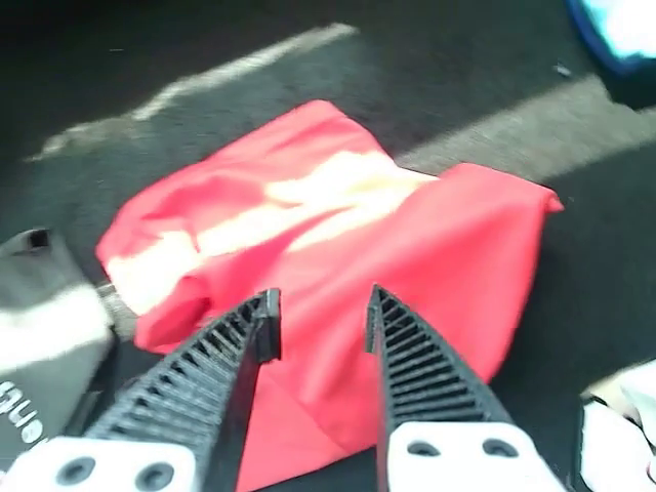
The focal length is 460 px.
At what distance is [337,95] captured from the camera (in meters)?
0.356

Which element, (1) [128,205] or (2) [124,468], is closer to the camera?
(2) [124,468]

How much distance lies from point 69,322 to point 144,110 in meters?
0.165

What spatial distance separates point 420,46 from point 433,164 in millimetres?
94

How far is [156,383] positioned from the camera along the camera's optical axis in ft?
0.302

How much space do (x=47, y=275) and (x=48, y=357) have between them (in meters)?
0.058

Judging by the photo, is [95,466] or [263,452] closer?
[95,466]

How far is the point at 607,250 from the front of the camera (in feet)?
1.087

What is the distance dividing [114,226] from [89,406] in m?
0.123

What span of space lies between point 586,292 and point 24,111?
0.440m

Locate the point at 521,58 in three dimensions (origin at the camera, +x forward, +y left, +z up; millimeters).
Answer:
(353, -154, 135)

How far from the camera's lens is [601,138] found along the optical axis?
34.2 centimetres

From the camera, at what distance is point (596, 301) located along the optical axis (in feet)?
1.072

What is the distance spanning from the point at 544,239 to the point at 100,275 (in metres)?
0.319

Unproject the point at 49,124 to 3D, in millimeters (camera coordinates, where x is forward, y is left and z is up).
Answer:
(361, 206, 88)

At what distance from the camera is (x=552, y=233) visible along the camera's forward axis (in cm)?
33.5

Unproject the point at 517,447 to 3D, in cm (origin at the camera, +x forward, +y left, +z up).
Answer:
(7.7, -3.3, -3.4)

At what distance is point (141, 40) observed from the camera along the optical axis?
36.8 centimetres

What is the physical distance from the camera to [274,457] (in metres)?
0.300

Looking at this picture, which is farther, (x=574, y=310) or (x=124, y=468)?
(x=574, y=310)

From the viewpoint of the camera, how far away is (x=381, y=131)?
1.147 feet
